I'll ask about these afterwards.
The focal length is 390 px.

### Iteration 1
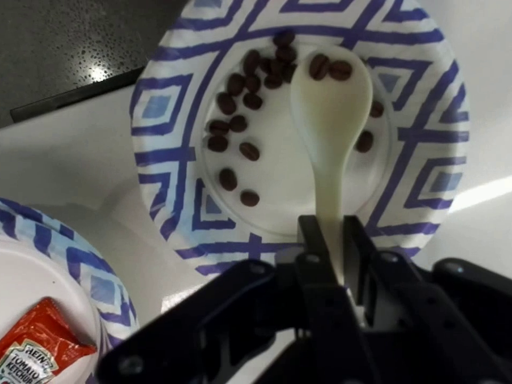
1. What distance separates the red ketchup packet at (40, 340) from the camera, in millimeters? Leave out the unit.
198
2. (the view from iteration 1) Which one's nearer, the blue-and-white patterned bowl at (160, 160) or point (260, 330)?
point (260, 330)

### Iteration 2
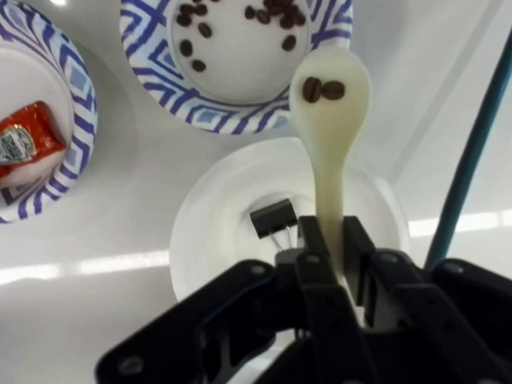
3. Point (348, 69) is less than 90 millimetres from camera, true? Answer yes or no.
no
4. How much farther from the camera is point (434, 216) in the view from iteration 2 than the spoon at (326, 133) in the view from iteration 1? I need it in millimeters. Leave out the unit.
132

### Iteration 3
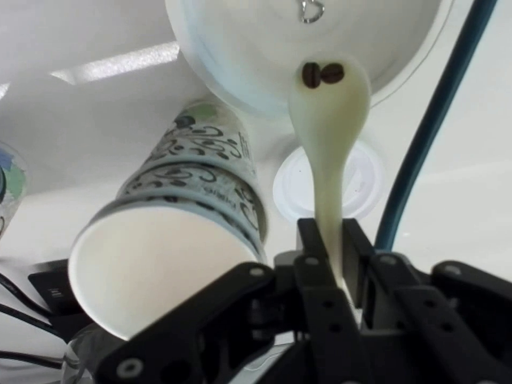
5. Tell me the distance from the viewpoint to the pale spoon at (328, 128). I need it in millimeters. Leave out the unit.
166
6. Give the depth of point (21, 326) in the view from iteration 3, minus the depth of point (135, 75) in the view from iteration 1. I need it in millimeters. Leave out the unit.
248
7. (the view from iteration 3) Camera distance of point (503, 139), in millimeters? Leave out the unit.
318
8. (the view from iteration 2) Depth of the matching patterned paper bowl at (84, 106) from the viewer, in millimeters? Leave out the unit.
251
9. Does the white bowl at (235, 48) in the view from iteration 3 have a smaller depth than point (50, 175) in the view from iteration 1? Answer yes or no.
no
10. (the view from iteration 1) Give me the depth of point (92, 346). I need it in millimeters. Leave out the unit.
203
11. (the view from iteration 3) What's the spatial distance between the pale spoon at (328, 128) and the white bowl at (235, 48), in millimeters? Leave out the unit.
127
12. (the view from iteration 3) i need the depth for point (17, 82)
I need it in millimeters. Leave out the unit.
287
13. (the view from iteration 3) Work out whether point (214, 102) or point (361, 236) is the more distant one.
point (214, 102)
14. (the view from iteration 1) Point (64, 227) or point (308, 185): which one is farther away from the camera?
point (308, 185)
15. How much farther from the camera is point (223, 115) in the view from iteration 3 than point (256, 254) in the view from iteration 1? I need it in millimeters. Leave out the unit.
76
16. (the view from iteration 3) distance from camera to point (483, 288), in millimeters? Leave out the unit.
110
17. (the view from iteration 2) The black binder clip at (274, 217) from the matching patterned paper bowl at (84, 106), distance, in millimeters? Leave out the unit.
148
